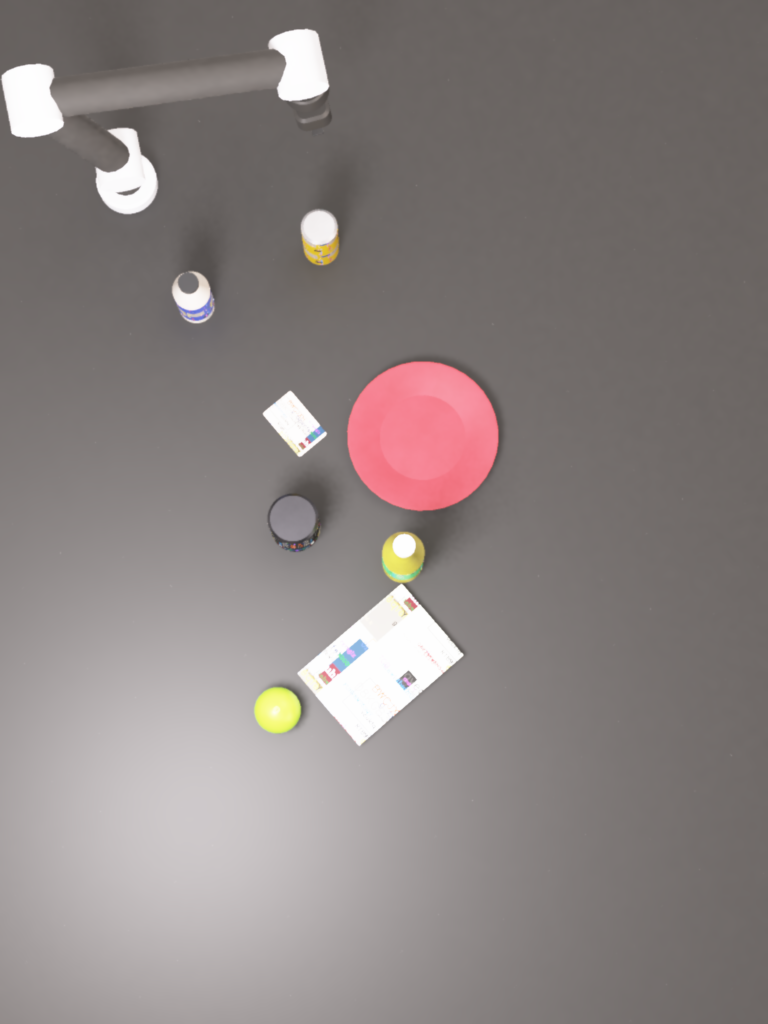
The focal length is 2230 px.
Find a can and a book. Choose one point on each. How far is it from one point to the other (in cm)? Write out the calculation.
Can: at (320, 236), depth ≈ 323.5 cm
Book: at (380, 664), depth ≈ 327.9 cm
Gap in the image plane ≈ 63.1 cm
Depth gap = 327.9 - 323.5 = 4.4 cm
Total distance = √(gap in the image plane² + depth gap²) = √(63.1² + 4.4²) = 63.3 cm
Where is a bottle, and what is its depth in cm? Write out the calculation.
Position in the image: (403, 557)
Edges: (382, 554), (423, 560)
Span in the image = √((423 - 382)² + (560 - 554)²) = 41 px
True span ≈ 6.0 cm
Distance from the camera = focal length · true span / span in the image = 2230 · 6.0 / 41 = 326.3 cm
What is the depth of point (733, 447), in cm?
333.4
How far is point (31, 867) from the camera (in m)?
3.254
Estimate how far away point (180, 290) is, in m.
3.226
